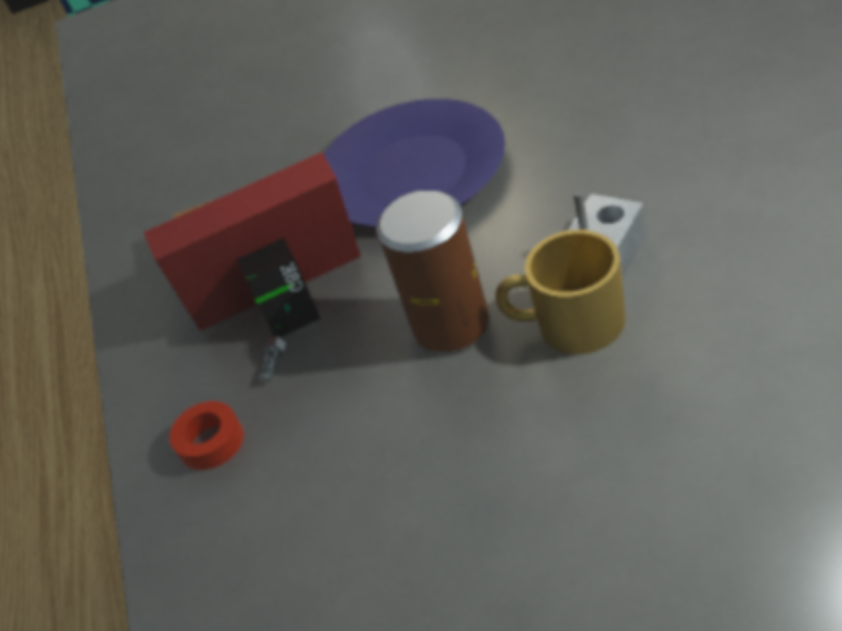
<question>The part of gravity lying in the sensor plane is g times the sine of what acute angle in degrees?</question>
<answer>46</answer>
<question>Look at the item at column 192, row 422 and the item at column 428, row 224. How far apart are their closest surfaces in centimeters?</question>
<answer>15.9</answer>
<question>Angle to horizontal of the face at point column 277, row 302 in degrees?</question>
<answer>90</answer>
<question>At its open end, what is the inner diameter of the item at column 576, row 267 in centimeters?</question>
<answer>6.4</answer>
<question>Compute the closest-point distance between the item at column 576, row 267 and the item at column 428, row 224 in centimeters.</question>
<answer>1.3</answer>
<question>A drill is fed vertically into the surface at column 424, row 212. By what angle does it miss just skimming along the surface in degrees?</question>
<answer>90</answer>
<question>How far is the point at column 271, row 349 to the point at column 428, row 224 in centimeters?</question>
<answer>19.7</answer>
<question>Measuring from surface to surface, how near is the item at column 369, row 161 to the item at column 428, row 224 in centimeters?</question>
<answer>8.9</answer>
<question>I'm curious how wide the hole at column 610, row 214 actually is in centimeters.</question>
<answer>2.4</answer>
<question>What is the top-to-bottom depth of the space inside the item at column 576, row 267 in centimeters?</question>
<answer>6.0</answer>
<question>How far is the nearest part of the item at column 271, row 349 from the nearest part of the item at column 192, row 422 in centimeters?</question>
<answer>3.8</answer>
